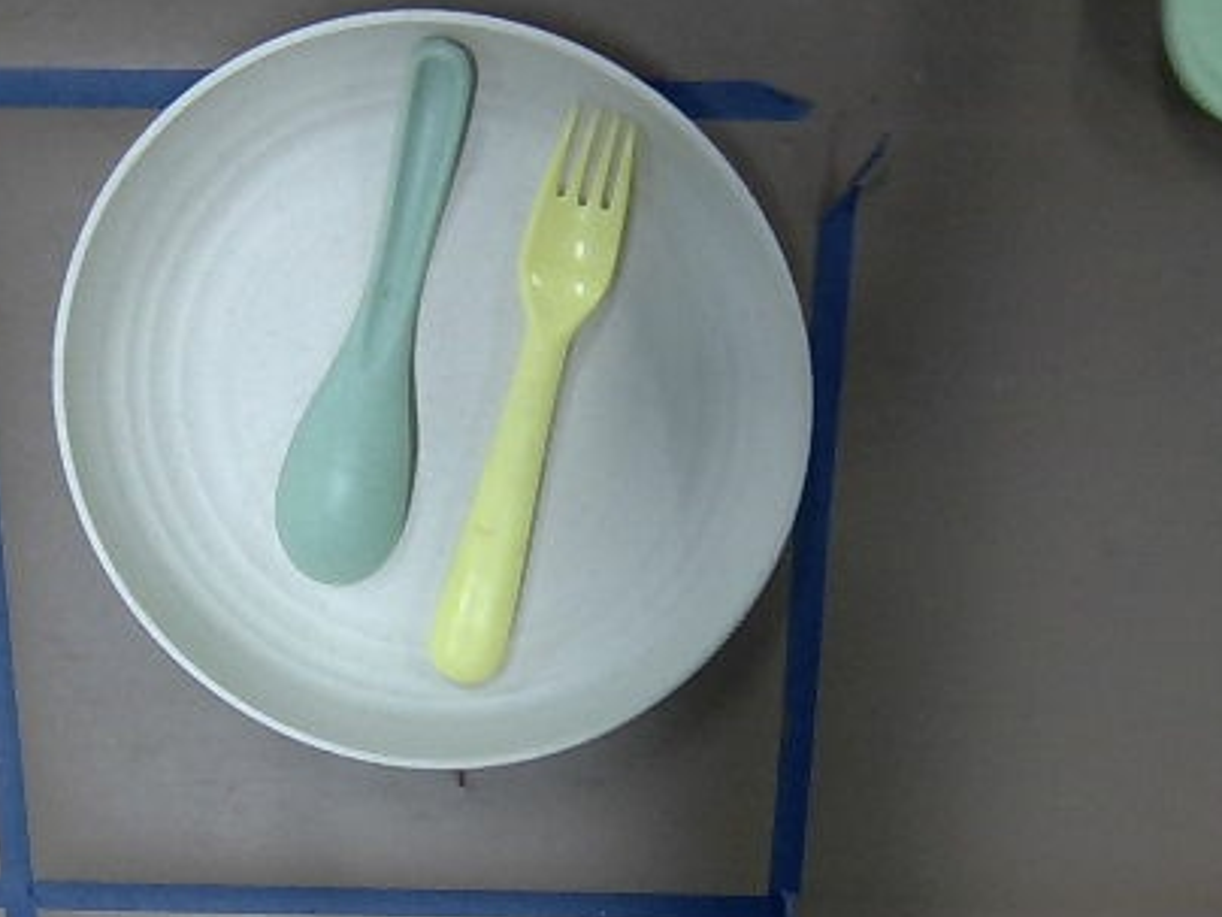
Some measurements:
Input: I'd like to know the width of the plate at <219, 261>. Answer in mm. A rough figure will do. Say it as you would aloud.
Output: two hundred nine millimetres
